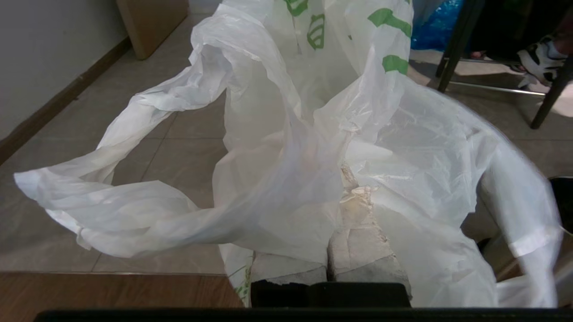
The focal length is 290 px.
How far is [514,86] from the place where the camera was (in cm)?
155.8

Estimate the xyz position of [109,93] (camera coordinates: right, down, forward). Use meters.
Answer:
(-0.959, -0.370, 1.547)

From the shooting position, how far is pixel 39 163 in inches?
44.41

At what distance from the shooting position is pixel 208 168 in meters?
1.103

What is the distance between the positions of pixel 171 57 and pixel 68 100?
668 mm

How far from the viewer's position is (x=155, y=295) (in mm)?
760

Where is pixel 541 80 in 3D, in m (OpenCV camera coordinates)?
(1.077, -0.347, 1.218)

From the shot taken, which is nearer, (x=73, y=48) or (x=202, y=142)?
(x=202, y=142)

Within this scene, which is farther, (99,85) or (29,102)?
(99,85)

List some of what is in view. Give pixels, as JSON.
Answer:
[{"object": "trash bag", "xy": [313, 147]}]

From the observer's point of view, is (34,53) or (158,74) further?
(158,74)

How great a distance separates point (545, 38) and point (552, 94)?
23.7 cm

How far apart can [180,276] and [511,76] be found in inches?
77.86

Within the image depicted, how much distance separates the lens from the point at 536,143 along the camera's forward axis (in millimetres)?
1213

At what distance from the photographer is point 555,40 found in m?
1.151

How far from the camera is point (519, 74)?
5.505 feet

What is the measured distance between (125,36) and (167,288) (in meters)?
1.870

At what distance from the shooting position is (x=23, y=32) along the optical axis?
48.53 inches
